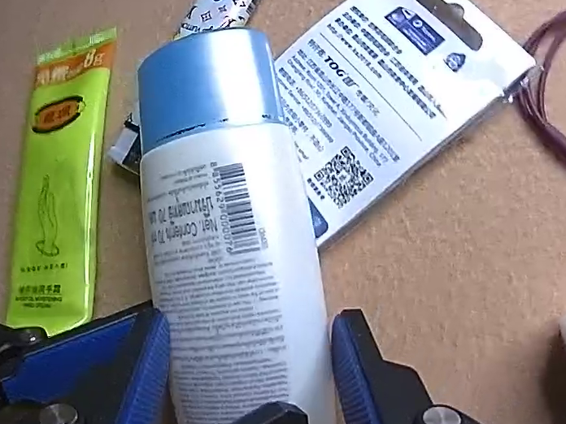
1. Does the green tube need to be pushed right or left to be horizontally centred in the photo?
right
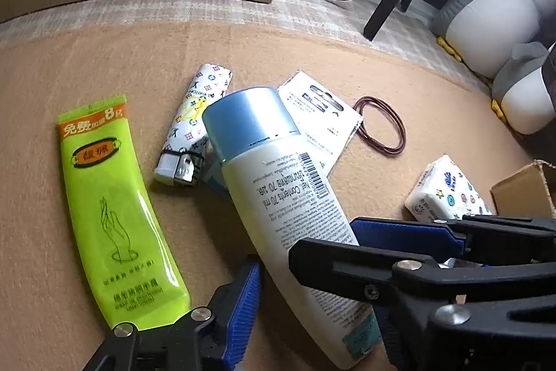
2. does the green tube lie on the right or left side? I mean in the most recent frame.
left
